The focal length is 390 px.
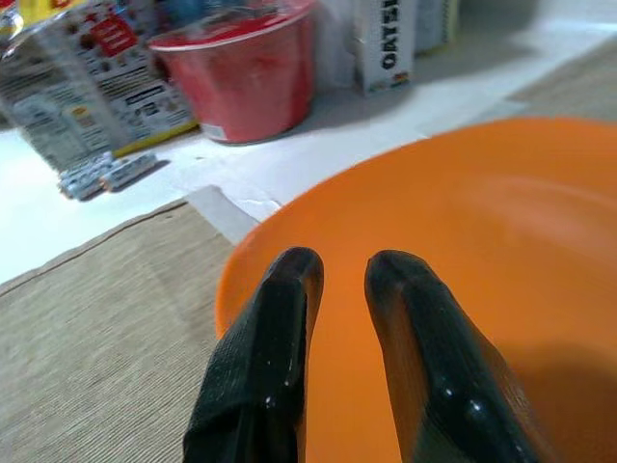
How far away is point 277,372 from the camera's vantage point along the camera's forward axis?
6.0 cm

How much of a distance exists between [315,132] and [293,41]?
7.1 centimetres

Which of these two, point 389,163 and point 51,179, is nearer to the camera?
point 389,163

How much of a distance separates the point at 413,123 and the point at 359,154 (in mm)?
57

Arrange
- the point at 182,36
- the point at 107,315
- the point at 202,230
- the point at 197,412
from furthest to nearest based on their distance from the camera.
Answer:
the point at 182,36, the point at 202,230, the point at 107,315, the point at 197,412

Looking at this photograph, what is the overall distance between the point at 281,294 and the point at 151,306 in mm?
153

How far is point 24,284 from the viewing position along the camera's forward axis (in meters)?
0.24

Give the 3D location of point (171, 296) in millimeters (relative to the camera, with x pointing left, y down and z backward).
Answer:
(74, 33, -205)

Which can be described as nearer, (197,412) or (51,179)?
(197,412)

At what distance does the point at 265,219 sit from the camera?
249 mm

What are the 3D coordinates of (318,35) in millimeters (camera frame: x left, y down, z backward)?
(-5, -165, -325)

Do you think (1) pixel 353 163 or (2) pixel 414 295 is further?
(1) pixel 353 163

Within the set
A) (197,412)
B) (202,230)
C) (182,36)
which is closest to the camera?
(197,412)

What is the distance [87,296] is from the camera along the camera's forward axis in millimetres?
218

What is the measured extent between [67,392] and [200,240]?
10.1cm

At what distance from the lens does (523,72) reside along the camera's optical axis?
33.6cm

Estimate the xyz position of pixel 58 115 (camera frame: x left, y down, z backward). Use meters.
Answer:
(0.211, -0.098, -0.321)

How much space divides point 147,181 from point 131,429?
0.689ft

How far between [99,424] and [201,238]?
112 millimetres

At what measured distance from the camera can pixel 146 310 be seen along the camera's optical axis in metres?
0.20

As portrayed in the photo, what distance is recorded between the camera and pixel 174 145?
357mm

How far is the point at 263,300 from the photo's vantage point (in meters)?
0.07

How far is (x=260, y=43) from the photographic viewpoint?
279mm
